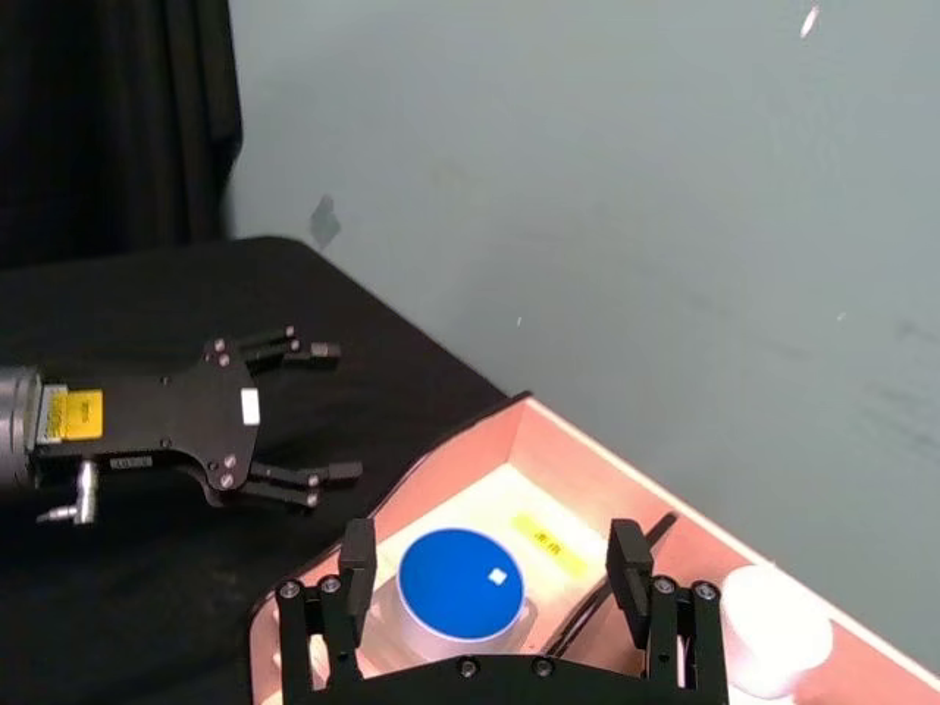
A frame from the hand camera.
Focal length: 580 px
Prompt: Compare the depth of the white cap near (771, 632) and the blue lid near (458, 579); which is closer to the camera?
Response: The white cap

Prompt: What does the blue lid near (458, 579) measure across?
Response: About 5.0 centimetres

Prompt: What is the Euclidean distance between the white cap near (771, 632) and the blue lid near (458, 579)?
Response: About 11.4 centimetres

